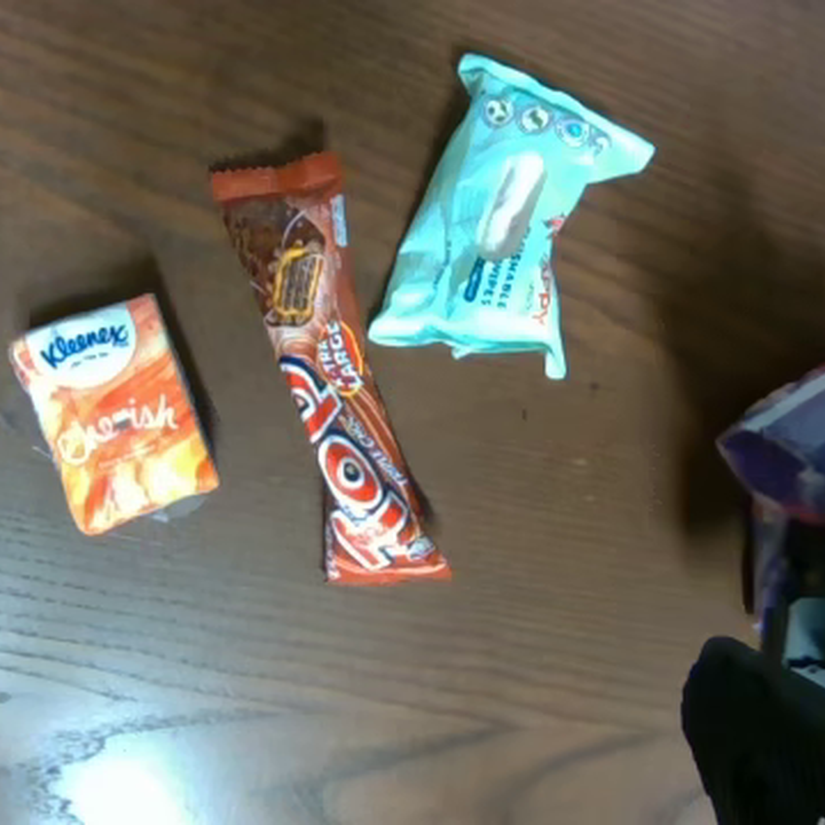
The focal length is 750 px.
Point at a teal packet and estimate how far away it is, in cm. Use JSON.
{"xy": [535, 147], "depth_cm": 28.3}
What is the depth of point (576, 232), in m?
0.337
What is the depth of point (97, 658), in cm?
29.4
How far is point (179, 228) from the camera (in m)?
0.290
